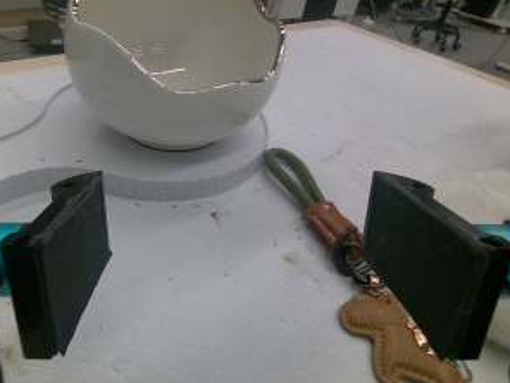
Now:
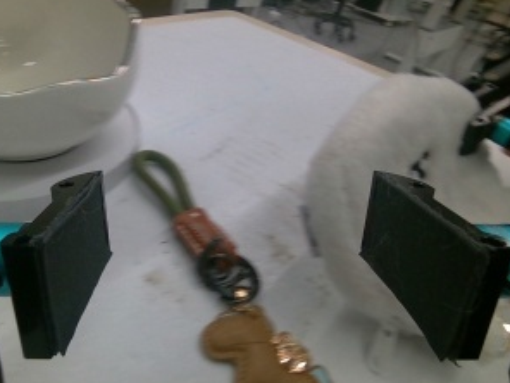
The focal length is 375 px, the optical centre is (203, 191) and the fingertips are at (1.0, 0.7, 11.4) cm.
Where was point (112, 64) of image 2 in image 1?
[264, 69]
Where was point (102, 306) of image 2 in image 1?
[251, 276]
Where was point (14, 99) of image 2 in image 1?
[190, 96]
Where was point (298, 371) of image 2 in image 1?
[433, 355]
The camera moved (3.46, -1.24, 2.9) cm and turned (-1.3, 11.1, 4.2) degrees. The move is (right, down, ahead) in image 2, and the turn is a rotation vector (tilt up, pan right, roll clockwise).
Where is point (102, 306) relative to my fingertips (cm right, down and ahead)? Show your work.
Same point in image 1: (251, 276)
Lens distortion: small
Corrected for the turn = (251, 276) rotated by (1.3, -11.1, -4.2) degrees = (184, 265)
Disparity in x = 184 - 102 = 82 px
Pixels from centre = 184 - 203 = -19 px
Depth = (focal length × move right - pixels from centre × move ahead) / disparity = (375 × 3.46 - (-19) × 2.9) / 82 = (1297.5 - (-55.1)) / 82 = 1352.6 / 82 = 16.5 cm
Right of the camera = (x - centre x) × depth / focal length = (102 - 203) × 16.5 / 375 = -4.4 cm
Down from the camera = (y - centre y) × depth / focal length = (306 - 191) × 16.5 / 375 = 5.1 cm
Offset = (right, down, depth) - fingertips = (-4.4, 5.1, 16.5) - (1.0, 0.7, 11.4) = (-5.4, 4.4, 5.1) cm
Between the fingers? no
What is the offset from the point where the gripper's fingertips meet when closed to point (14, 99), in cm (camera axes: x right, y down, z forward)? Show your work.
Same point in image 1: (190, 96)
Lens distortion: small
Corrected for the turn = (190, 96) rotated by (1.3, -11.1, -4.2) degrees = (108, 88)
Disparity in x = 108 - 14 = 94 px
Pixels from centre = 108 - 203 = -95 px
Depth = (focal length × move right - pixels from centre × move ahead) / disparity = (375 × 3.46 - (-95) × 2.9) / 94 = (1297.5 - (-275.5)) / 94 = 1573 / 94 = 16.7 cm
Right of the camera = (x - centre x) × depth / focal length = (14 - 203) × 16.7 / 375 = -8.4 cm
Down from the camera = (y - centre y) × depth / focal length = (99 - 191) × 16.7 / 375 = -4.1 cm
Offset = (right, down, depth) - fingertips = (-8.4, -4.1, 16.7) - (1.0, 0.7, 11.4) = (-9.4, -4.8, 5.3) cm
Between the fingers? no
